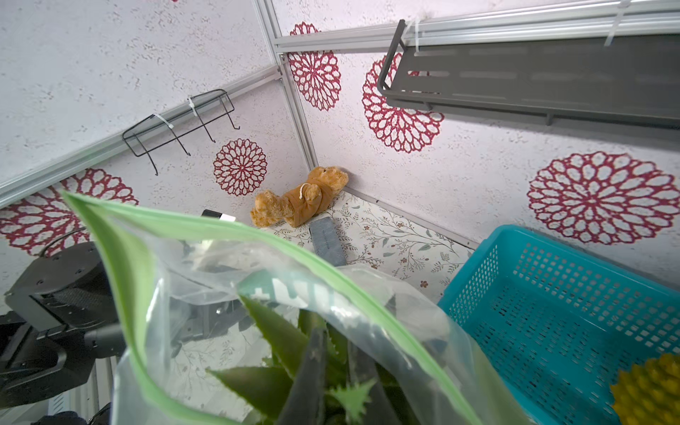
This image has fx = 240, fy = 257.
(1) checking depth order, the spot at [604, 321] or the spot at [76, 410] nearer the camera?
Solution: The spot at [604, 321]
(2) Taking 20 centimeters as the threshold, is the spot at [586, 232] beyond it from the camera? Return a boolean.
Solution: True
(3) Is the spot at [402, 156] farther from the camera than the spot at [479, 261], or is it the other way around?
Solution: The spot at [402, 156]
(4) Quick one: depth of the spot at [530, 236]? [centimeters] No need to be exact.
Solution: ~44 centimeters
